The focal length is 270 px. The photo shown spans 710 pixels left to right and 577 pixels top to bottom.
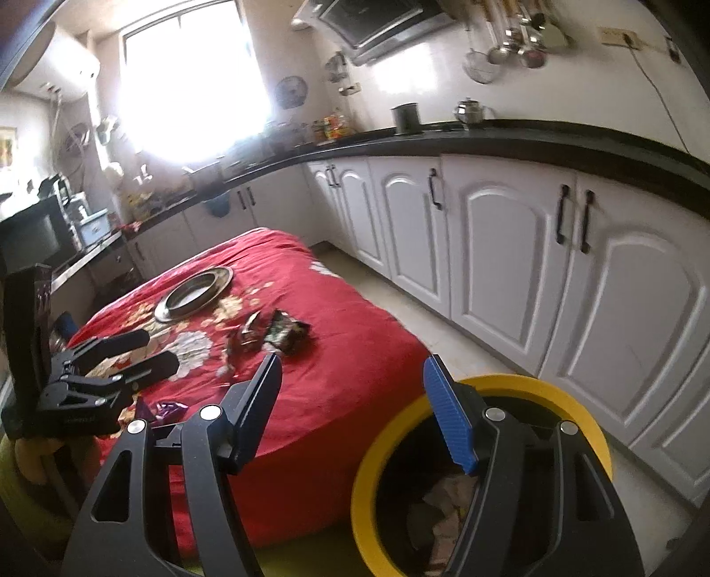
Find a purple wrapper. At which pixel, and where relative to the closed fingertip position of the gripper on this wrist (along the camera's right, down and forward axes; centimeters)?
(171, 409), offset (-21.8, 10.4, 12.2)

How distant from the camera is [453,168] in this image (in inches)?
24.90

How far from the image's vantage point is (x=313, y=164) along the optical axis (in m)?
1.50

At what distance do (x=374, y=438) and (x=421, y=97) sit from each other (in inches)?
61.94

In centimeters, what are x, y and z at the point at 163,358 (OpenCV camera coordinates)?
(-12.7, 4.5, 14.7)

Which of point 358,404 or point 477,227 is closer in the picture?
point 358,404

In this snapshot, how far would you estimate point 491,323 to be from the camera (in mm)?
770

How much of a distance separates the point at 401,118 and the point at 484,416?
1.34 metres

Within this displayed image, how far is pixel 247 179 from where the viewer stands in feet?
4.99

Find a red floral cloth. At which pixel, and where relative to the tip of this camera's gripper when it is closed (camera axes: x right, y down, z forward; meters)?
(345, 363), offset (-0.008, 0.041, 0.157)

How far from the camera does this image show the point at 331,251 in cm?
188.8

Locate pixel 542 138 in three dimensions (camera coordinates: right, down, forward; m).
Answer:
(0.396, -0.319, 0.396)

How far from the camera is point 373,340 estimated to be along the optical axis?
0.31 meters

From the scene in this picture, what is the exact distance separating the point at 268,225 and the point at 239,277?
1.29 metres

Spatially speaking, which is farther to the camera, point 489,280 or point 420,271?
point 420,271

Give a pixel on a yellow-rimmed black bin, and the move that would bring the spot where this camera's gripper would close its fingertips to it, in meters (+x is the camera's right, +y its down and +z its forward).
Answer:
(386, 448), offset (0.033, 0.124, 0.116)

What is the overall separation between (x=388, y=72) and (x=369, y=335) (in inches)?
66.52

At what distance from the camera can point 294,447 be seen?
0.22m

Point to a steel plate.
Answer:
[192,293]

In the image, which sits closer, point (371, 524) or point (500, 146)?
point (371, 524)

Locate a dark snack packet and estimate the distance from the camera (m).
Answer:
(284, 331), 0.331 m

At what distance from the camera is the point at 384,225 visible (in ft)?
3.63
